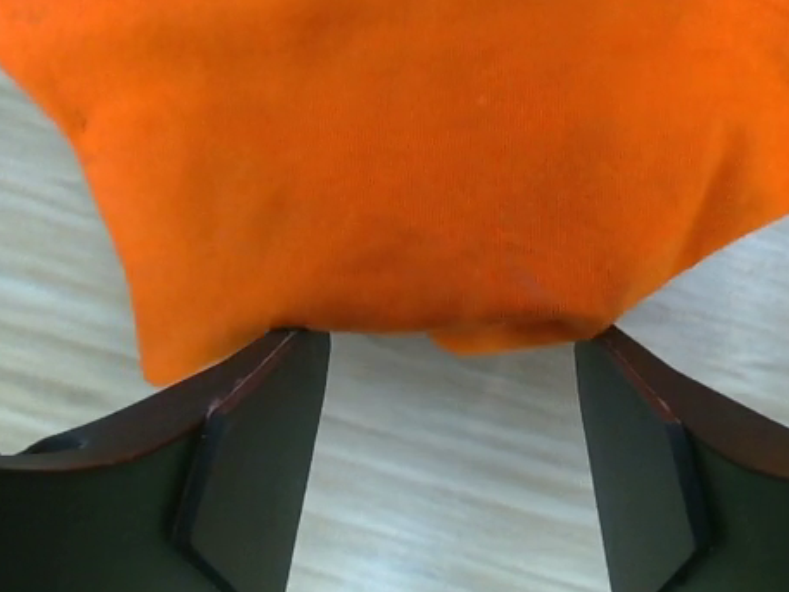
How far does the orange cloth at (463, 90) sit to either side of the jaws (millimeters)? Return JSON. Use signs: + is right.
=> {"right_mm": 3}
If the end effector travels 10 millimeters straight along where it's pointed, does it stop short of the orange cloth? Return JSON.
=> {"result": true}
